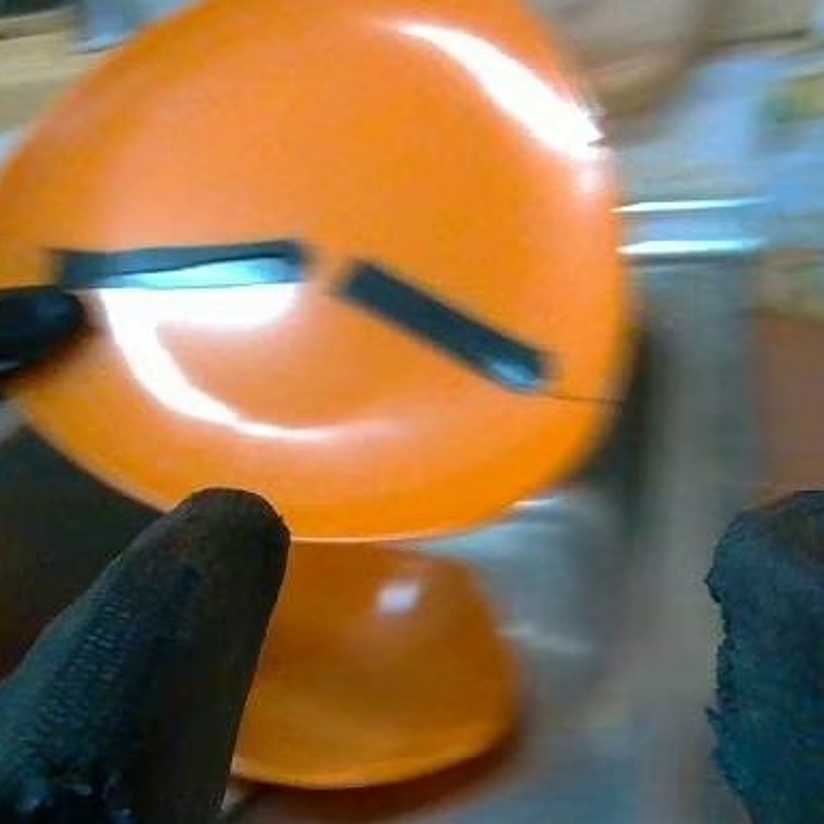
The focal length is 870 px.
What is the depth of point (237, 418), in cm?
29.3
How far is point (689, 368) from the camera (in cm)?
39.5
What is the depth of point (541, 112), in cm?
28.7
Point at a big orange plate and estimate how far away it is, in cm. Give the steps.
Position in the image: (358, 123)
Edges: (13, 390), (606, 153)
Size in pixels = sqrt((606 - 13)^2 + (390 - 153)^2) = 639 px
Actual size ≈ 21.2 cm
Depth = focal length * actual size / size in pixels = 870 * 21.2 / 639 = 28.9 cm
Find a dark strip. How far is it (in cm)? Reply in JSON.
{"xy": [498, 356], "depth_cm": 28.0}
